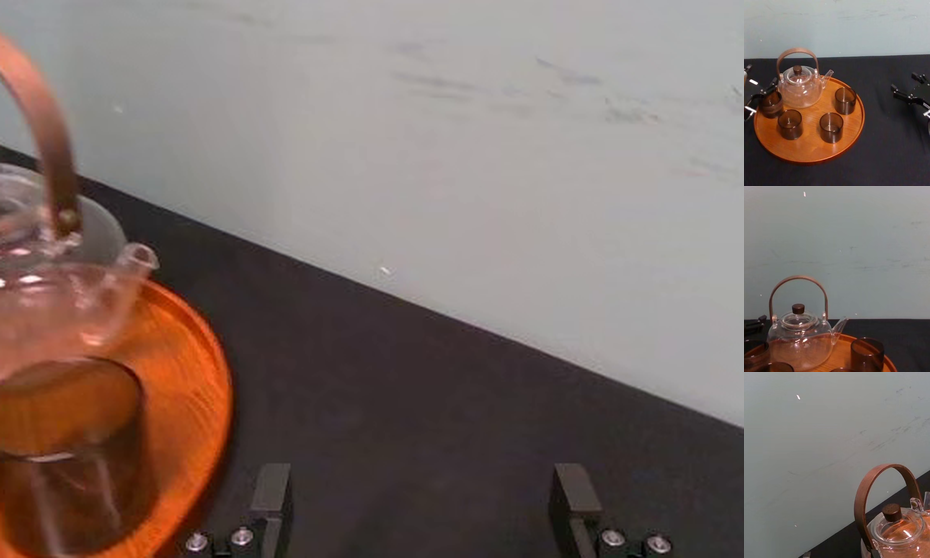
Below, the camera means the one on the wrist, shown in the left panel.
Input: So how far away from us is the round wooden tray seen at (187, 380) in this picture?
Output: 38.3 centimeters
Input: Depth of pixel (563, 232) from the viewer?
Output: 41.1 centimeters
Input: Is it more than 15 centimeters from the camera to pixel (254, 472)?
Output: Yes
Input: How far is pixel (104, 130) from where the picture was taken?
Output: 62.3 centimeters
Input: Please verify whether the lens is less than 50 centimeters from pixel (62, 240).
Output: Yes
